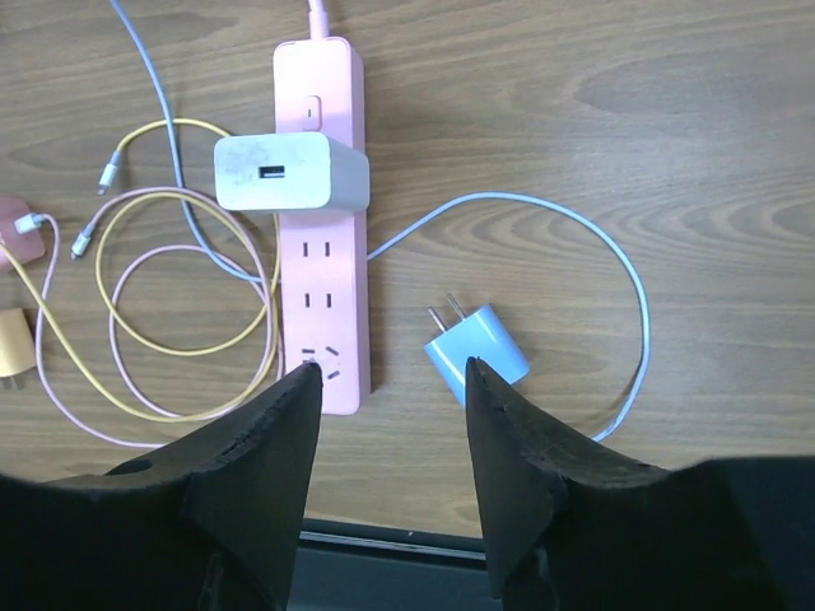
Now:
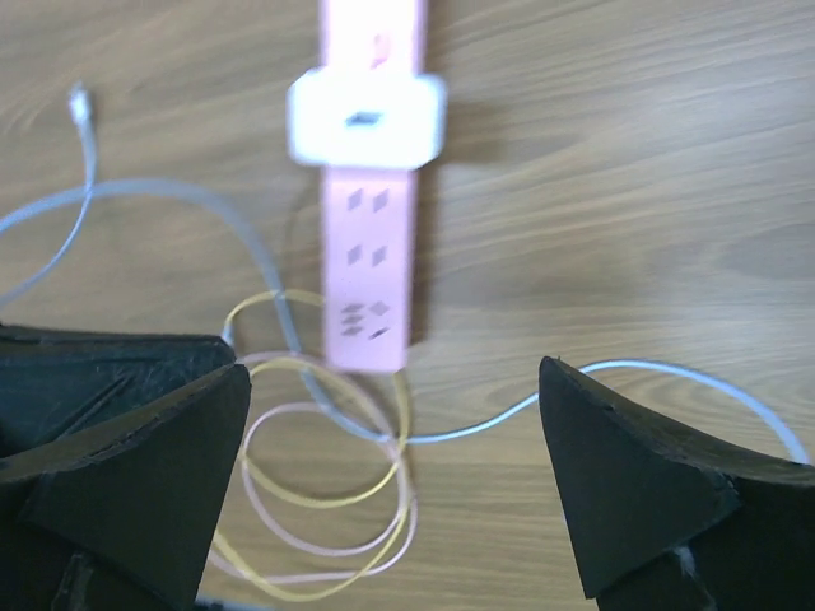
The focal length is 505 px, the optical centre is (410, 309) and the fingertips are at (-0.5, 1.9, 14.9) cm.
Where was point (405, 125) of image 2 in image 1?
out of view
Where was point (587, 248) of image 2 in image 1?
[464, 80]
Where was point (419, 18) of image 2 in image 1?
out of view
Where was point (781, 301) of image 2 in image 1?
[626, 134]
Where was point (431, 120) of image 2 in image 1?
out of view
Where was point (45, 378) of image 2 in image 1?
out of view
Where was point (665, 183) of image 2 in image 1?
[534, 21]
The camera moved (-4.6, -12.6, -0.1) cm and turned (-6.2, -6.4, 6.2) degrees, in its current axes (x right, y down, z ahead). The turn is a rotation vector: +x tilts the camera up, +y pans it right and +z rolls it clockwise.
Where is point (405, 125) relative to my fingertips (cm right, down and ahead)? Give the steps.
Same point in image 1: out of view, so can't triangulate
Depth by eye ≈ 18.7 cm
Right of the camera = (x - centre x) * depth / focal length = (405 - 410) * 18.7 / 505 = -0.2 cm
Down from the camera = (y - centre y) * depth / focal length = (125 - 309) * 18.7 / 505 = -6.8 cm
From the fingertips = (right, down, depth) - fingertips = (-0.2, -6.8, 18.7) - (-0.5, 1.9, 14.9) = (0.3, -8.7, 3.8) cm
If I closed now, would that point be between the fingertips? no
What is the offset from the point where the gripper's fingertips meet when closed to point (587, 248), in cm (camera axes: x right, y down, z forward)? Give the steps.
Same point in image 1: (464, 80)
Lens distortion: small
Without the rotation = (464, 80) rotated by (6.2, 6.4, -6.2) degrees = (497, -2)
Parallax in y = -2 - 248 = -250 px
Pixels from centre = -2 - 309 = -311 px
Depth = (focal length * move down - pixels from centre * move ahead) / parallax = (505 * (-12.6) - (-311) * (-0.1)) / (-250) = (-6363 - 31.1) / (-250) = -6394.1 / (-250) = 25.6 cm
Right of the camera = (x - centre x) * depth / focal length = (587 - 410) * 25.6 / 505 = 9.0 cm
Down from the camera = (y - centre y) * depth / focal length = (248 - 309) * 25.6 / 505 = -3.1 cm
From the fingertips = (right, down, depth) - fingertips = (9.0, -3.1, 25.6) - (-0.5, 1.9, 14.9) = (9.5, -5.0, 10.7) cm
If I closed now, would that point be between the fingertips? no
